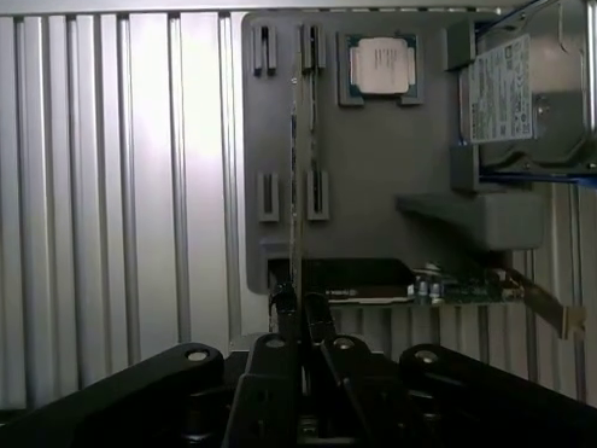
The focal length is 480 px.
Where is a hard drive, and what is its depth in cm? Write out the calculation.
Pixel: (532, 88)
Endpoints: (532, 3), (536, 177)
Span in pixels = √((536 - 532)² + (177 - 3)²) = 174 px
Actual span ≈ 10.3 cm
Depth = focal length × actual span / span in pixels = 480 × 10.3 / 174 = 28.4 cm
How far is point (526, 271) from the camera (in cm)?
37.9
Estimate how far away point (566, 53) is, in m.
0.24
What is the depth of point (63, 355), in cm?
36.0
